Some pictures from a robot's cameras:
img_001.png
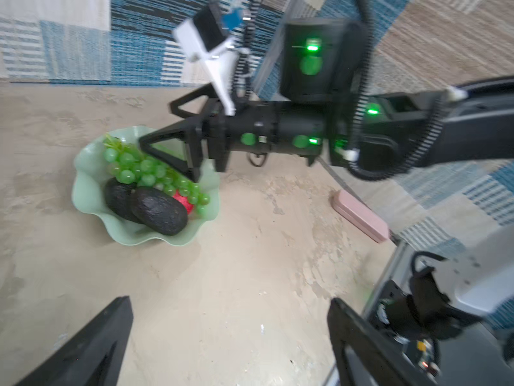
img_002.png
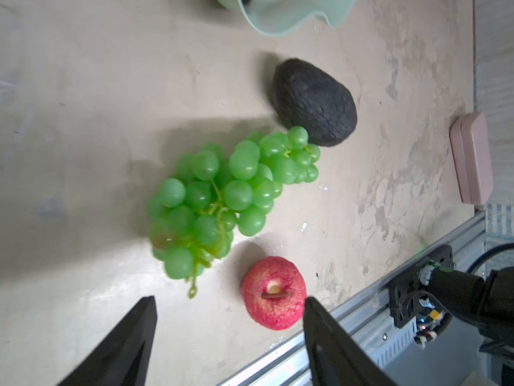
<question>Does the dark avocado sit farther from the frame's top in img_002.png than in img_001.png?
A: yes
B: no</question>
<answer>B</answer>
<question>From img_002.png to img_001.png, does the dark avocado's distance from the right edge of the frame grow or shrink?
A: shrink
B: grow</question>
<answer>B</answer>
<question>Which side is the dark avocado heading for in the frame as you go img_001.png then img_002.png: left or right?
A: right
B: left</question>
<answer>A</answer>
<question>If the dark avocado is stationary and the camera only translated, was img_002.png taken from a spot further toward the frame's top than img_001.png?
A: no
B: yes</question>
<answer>A</answer>
